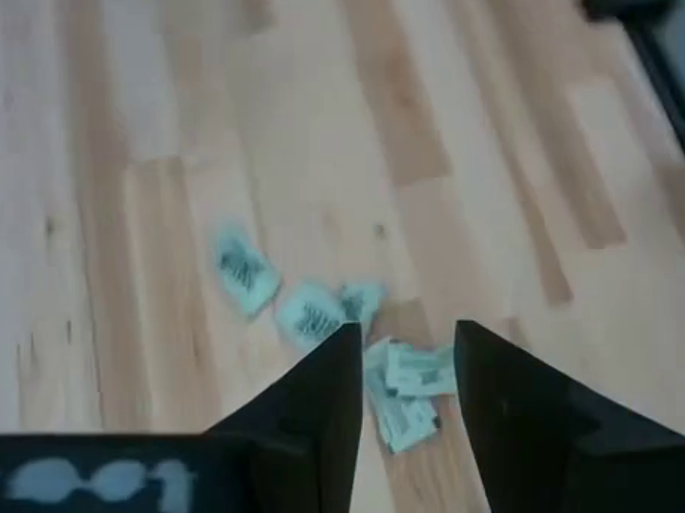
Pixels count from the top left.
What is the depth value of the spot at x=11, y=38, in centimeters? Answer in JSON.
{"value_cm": 41}

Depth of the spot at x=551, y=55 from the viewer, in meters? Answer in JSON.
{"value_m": 0.33}

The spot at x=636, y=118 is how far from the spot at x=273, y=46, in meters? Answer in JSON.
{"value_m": 0.26}

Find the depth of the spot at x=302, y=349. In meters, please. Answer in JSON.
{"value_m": 0.30}

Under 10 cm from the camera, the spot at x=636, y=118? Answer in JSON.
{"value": false}

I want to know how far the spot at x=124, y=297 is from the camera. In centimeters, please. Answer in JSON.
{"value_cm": 33}

